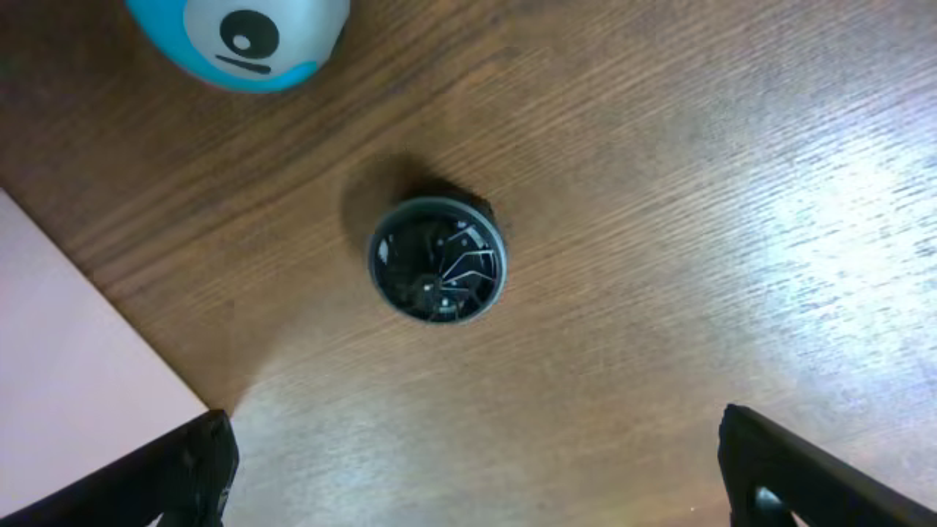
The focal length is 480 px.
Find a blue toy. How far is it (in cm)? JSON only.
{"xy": [252, 44], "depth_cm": 12.1}
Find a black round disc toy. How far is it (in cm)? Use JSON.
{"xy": [437, 255], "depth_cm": 17.2}
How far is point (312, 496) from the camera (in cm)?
28.0
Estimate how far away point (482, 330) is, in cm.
21.4
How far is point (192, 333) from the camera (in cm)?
23.5
